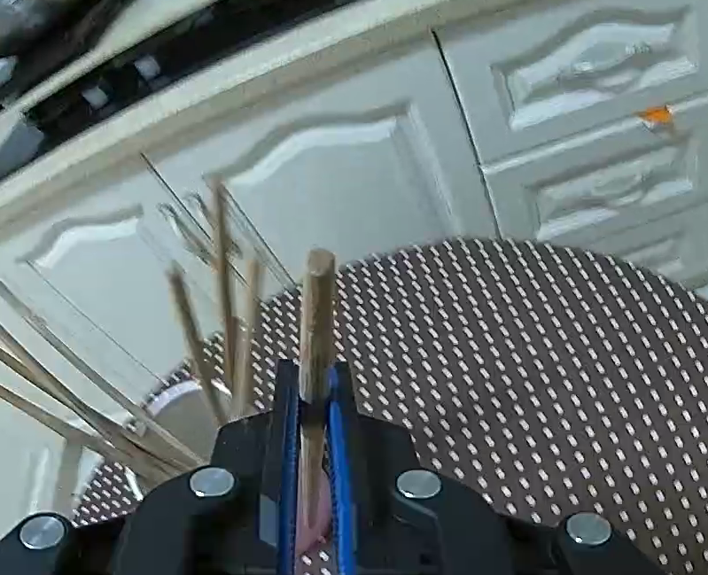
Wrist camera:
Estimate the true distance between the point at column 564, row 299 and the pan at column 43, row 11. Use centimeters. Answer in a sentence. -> The straight-line distance between the point at column 564, row 299 and the pan at column 43, row 11 is 82.7 centimeters.
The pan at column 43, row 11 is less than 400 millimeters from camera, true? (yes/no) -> no
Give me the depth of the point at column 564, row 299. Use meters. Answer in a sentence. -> The distance between the lens and the point at column 564, row 299 is 0.362 meters.
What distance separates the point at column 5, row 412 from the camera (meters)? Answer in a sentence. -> The estimated depth of the point at column 5, row 412 from the camera is 1.137 meters.
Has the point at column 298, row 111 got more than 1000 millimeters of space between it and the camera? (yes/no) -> no
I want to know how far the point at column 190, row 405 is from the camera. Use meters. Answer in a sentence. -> The point at column 190, row 405 lies at roughly 0.300 meters from the camera.
